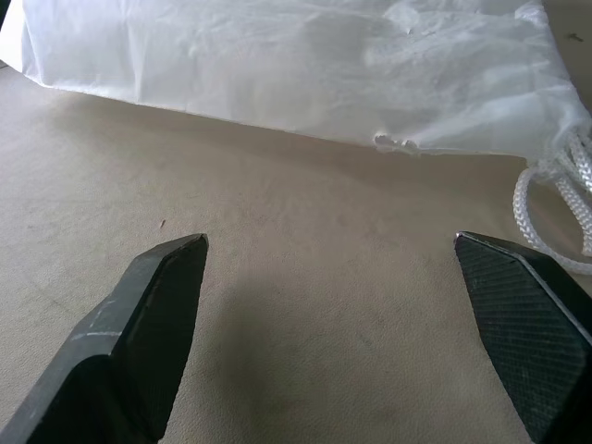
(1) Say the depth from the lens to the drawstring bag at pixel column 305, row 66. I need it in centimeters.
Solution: I'd say 12.9 centimeters.
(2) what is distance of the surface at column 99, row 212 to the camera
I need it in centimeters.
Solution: Around 13.3 centimeters.
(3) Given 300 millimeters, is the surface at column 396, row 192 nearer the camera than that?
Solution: Yes
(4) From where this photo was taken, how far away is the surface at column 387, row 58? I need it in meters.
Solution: I'd say 0.121 meters.
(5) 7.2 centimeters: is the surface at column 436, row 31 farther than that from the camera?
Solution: Yes
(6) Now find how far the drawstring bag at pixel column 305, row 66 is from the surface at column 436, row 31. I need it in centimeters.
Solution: Just about 4.5 centimeters.
